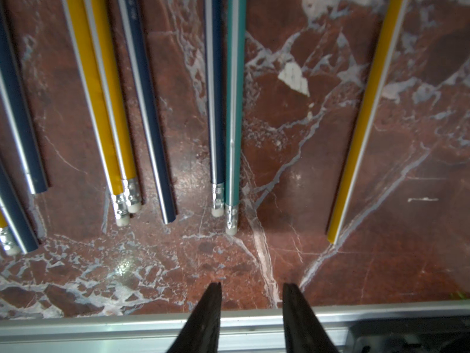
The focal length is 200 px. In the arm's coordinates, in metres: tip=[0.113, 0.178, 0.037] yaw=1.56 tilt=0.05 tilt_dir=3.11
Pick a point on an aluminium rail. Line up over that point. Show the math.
Aluminium rail: at (129, 327)
Spot straight below the gripper: (253, 239)
Offset right in the image ≈ -0.097 m
Offset up in the image ≈ -0.081 m
Image right, in the arm's axes = (cos(yaw), sin(yaw)) = (cos(1.56), sin(1.56)) = (0.011, 1.000)
Image up, in the arm's axes = (-sin(yaw), cos(yaw)) = (-1.000, 0.011)
Move = offset right · image right + offset up · image up = -0.097 · (0.011, 1.000) + (-0.081) · (-1.000, 0.011) = (0.080, -0.098) m
New position = tip + move = (0.113, 0.178) + (0.080, -0.098) = (0.193, 0.080) m
Distance to move = √(0.080² + (-0.098)²) = 0.127 m
Already lined up (within 0.02 m)? 0.127 ≥ 0.02, so no
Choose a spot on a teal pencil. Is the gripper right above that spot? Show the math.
Teal pencil: at (233, 122)
Spot straight below the gripper: (253, 239)
Offset right in the image ≈ -0.010 m
Offset up in the image ≈ 0.069 m
Image right, in the arm's axes = (cos(yaw), sin(yaw)) = (cos(1.56), sin(1.56)) = (0.011, 1.000)
Image up, in the arm's axes = (-sin(yaw), cos(yaw)) = (-1.000, 0.011)
Move = offset right · image right + offset up · image up = -0.010 · (0.011, 1.000) + 0.069 · (-1.000, 0.011) = (-0.069, -0.009) m
New position = tip + move = (0.113, 0.178) + (-0.069, -0.009) = (0.044, 0.169) m
Distance to move = √((-0.069)² + (-0.009)²) = 0.070 m
Lined up (within 0.02 m)? 0.070 ≥ 0.02, so no
